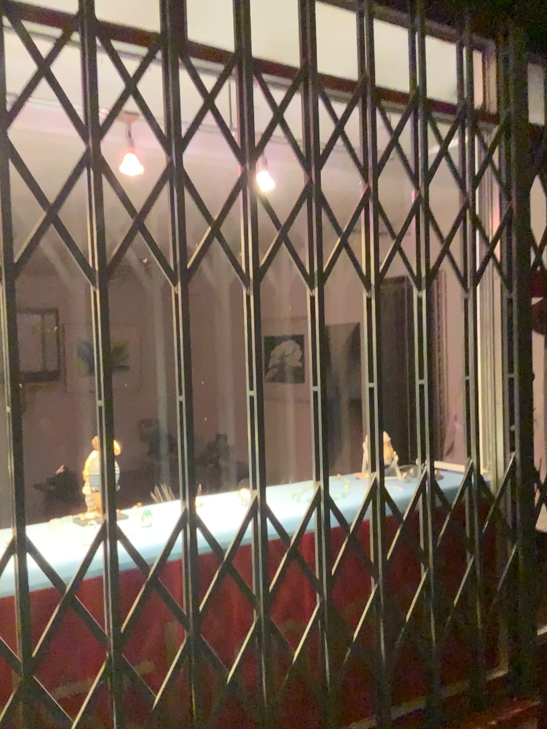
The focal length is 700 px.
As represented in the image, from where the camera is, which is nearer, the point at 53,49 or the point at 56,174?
the point at 53,49

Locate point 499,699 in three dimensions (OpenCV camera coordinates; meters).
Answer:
(0.57, 0.84, 1.74)

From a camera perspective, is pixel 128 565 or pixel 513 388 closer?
pixel 128 565

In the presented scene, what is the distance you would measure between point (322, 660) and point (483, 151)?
130 cm

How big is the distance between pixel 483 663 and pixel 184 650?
0.91 meters

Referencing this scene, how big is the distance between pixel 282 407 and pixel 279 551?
2.77m

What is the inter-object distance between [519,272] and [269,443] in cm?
252

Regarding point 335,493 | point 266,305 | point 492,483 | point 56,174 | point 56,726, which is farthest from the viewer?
point 266,305

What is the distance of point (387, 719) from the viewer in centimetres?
161

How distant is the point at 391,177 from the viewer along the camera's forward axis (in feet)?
8.42

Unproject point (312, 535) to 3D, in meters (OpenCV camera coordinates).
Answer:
(0.08, 0.37, 1.51)

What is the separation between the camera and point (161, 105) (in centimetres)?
142

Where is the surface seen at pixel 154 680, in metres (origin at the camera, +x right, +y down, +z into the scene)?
(-0.22, 0.60, 1.32)

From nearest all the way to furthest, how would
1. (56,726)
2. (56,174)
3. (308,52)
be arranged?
(56,726) < (308,52) < (56,174)

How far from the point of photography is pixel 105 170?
1.23 m

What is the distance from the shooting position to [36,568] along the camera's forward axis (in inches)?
48.0

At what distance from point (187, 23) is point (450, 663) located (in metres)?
1.62

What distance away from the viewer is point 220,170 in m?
2.36

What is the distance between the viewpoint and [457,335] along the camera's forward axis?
296cm

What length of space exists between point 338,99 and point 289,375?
8.44ft

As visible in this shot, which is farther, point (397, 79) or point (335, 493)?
point (397, 79)

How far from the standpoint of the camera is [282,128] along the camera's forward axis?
1.49 m

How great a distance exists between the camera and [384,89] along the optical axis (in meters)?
1.80
